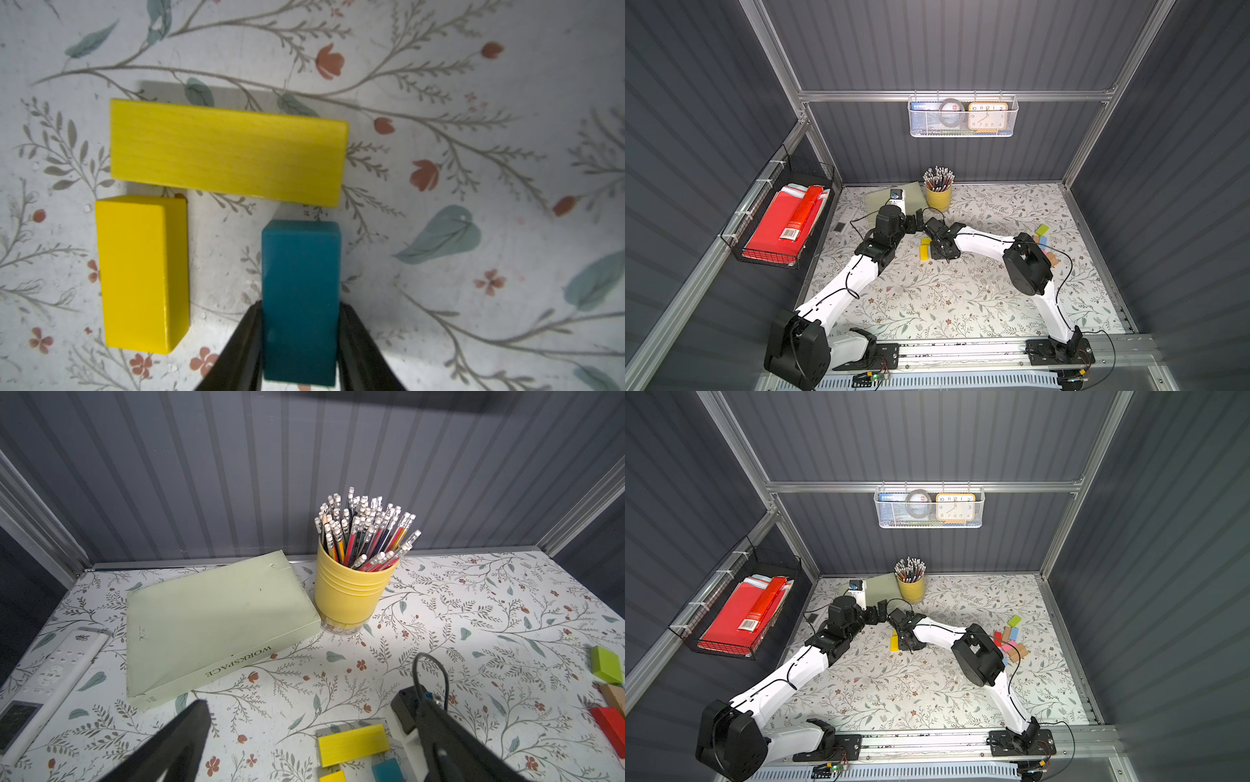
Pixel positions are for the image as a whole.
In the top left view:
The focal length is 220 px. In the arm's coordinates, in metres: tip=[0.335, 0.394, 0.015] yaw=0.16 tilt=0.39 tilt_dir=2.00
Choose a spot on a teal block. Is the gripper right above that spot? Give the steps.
Teal block: at (302, 271)
Going straight down, the gripper lands at: (305, 316)
Offset right in the image: about 0.000 m
Offset up in the image: about 0.024 m
Image right, in the arm's axes = (cos(yaw), sin(yaw)) = (cos(0.16), sin(0.16)) = (0.987, 0.159)
Image up, in the arm's axes = (-sin(yaw), cos(yaw)) = (-0.159, 0.987)
Move = offset right * image right + offset up * image up = 0.000 * (0.987, 0.159) + 0.024 * (-0.159, 0.987) = (-0.004, 0.024) m
New position = tip + move = (0.335, 0.394) + (-0.004, 0.024) = (0.331, 0.418) m
Distance to move = sqrt((-0.004)^2 + 0.024^2) = 0.024 m
Lined up (within 0.02 m)? 0.024 >= 0.02, so no
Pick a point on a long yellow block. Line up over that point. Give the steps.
Long yellow block: at (227, 152)
Going straight down, the gripper lands at: (305, 316)
Offset right in the image: about -0.027 m
Offset up in the image: about 0.064 m
Image right, in the arm's axes = (cos(yaw), sin(yaw)) = (cos(0.16), sin(0.16)) = (0.987, 0.159)
Image up, in the arm's axes = (-sin(yaw), cos(yaw)) = (-0.159, 0.987)
Move = offset right * image right + offset up * image up = -0.027 * (0.987, 0.159) + 0.064 * (-0.159, 0.987) = (-0.037, 0.059) m
New position = tip + move = (0.335, 0.394) + (-0.037, 0.059) = (0.298, 0.453) m
Distance to move = sqrt((-0.037)^2 + 0.059^2) = 0.070 m
Already lined up (within 0.02 m)? 0.070 >= 0.02, so no
